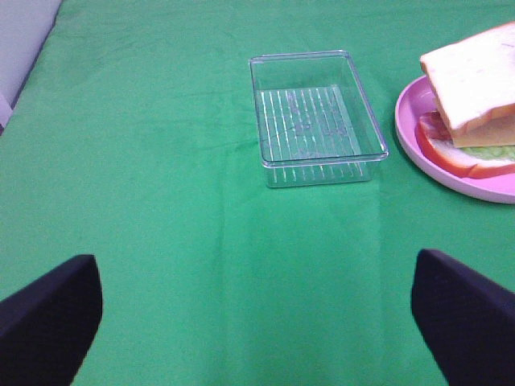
In the image, to point at the bread slice seen at (x=471, y=71), up or down for the end effector? Tell me briefly. -> Head up to aim at the bread slice seen at (x=471, y=71).
lateral delta fingertips to the bread slice seen at (x=471, y=71)
Tell me briefly. -> Roughly 0.234 metres to the right.
how far in front of the tool tip is the bread slice seen at (x=471, y=71), along the approach
Tell me briefly. -> 0.333 metres along the approach axis.
